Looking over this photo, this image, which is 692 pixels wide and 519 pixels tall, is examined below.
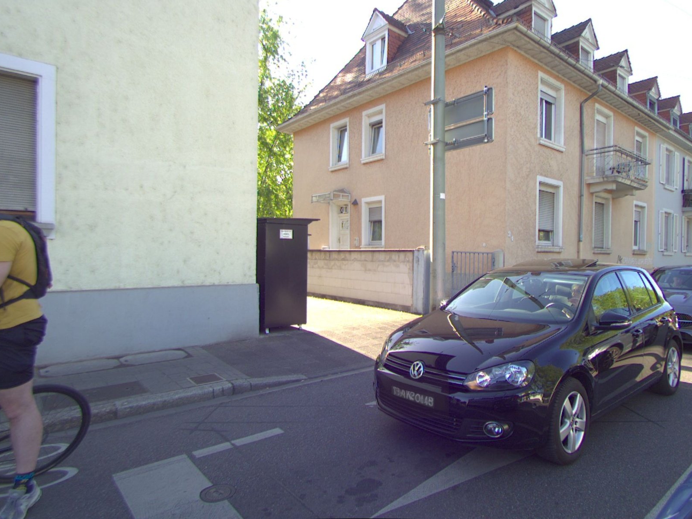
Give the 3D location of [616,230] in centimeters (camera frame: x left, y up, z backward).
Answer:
(-1072, 111, -1660)

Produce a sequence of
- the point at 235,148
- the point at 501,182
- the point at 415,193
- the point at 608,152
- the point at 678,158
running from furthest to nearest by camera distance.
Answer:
the point at 678,158
the point at 608,152
the point at 415,193
the point at 501,182
the point at 235,148

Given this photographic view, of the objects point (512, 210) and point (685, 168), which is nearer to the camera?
point (512, 210)

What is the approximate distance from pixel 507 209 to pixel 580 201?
184 inches

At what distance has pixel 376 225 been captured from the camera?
55.5 ft

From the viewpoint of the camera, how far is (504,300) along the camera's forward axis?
5207 mm

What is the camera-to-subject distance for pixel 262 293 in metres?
7.52

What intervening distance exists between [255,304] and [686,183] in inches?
1005

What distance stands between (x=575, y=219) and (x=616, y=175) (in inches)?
80.4

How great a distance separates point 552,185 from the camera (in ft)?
45.3

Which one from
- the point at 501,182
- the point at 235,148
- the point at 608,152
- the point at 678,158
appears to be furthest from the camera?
the point at 678,158

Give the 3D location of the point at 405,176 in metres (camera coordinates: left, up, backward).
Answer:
(-2.08, 2.81, -15.05)

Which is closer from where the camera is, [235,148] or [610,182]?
[235,148]

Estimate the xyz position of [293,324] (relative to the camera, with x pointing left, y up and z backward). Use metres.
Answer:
(1.00, -1.19, -8.29)

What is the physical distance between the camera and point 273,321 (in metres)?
7.52

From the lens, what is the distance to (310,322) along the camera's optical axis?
850 cm

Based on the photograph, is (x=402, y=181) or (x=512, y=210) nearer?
(x=512, y=210)

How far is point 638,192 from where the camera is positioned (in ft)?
59.3

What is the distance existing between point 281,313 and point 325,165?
12.4 m

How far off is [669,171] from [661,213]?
2.20 metres

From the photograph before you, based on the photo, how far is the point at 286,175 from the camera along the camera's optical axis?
30566mm

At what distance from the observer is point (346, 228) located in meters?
18.4

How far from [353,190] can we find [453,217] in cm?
523
